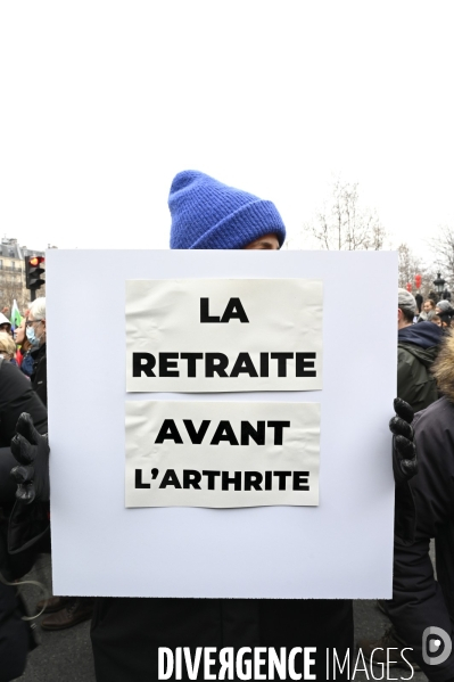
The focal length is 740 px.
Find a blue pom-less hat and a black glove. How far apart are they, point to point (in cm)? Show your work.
Blue pom-less hat: pixel (217, 214), depth ≈ 129.5 cm
Black glove: pixel (403, 442), depth ≈ 110.3 cm
Difference in the image plane ≈ 46.5 cm
Depth difference = 129.5 - 110.3 = 19.2 cm
Straight-line distance = √(difference in the image plane² + depth difference²) = √(46.5² + 19.2²) = 50.3 cm
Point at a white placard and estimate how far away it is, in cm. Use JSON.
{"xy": [204, 533], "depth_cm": 116.8}
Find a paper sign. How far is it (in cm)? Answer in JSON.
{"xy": [222, 334], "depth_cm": 114.7}
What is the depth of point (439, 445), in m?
1.202
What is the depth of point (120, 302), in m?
1.148
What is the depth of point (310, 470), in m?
1.161
